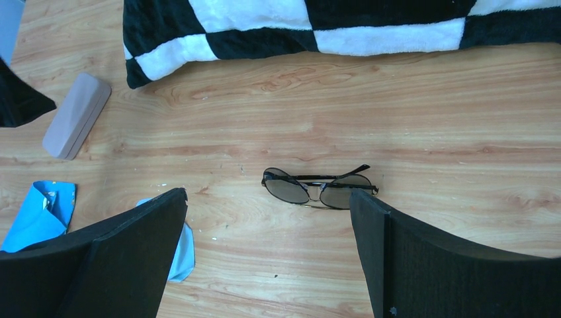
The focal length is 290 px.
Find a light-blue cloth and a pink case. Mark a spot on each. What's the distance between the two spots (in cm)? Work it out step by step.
Light-blue cloth: at (182, 267), depth ≈ 39.8 cm
Pink case: at (85, 102), depth ≈ 51.4 cm
Difference in the image plane ≈ 33.5 cm
Depth difference = 51.4 − 39.8 = 11.6 cm
Total distance = √(difference in the image plane² + depth difference²) = √(33.5² + 11.6²) = 35.5 cm
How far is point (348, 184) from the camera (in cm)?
34.5
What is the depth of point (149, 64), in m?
0.427
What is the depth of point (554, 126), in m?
0.291
